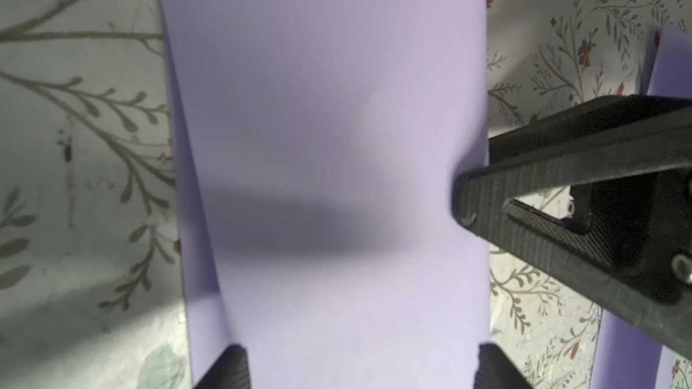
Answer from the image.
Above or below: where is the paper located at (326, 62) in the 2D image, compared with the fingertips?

The paper located at (326, 62) appears above the fingertips in the 2D image.

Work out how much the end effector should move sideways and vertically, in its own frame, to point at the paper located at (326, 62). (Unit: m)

The gripper should go 0.009 m to the left and 0.056 m up.

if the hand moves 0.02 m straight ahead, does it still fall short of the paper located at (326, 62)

Yes.

